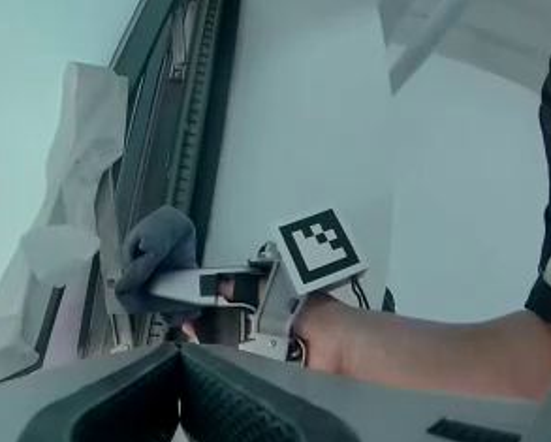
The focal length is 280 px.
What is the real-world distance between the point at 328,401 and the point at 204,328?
0.225 meters

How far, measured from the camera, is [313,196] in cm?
40.6

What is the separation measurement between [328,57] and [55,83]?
0.405m

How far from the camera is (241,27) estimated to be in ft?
1.392

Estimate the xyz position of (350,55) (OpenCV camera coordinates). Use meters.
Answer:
(0.137, -0.264, 0.443)

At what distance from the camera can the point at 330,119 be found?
1.390 ft

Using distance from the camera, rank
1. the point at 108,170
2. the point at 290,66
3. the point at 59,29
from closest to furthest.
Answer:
the point at 59,29
the point at 108,170
the point at 290,66

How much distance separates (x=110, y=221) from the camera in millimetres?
320

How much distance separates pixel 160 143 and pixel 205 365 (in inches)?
13.32

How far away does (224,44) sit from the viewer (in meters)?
0.401

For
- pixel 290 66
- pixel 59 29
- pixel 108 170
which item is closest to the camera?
pixel 59 29

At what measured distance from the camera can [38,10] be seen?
177mm

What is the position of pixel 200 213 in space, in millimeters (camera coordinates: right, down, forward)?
(-99, -10, 373)

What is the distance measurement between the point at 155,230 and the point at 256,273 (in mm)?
102

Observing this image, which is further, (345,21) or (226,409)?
(345,21)

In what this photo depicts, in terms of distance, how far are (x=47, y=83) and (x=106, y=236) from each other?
0.668 ft

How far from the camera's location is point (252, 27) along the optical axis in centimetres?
42.7

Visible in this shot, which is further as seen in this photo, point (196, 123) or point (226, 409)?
point (196, 123)

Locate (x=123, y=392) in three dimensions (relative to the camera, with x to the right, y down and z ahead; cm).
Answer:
(-3.9, 4.9, 6.5)

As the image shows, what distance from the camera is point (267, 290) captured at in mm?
235

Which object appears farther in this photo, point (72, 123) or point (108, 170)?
point (108, 170)

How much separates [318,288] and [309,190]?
195 mm

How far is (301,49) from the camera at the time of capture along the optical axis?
1.421 ft
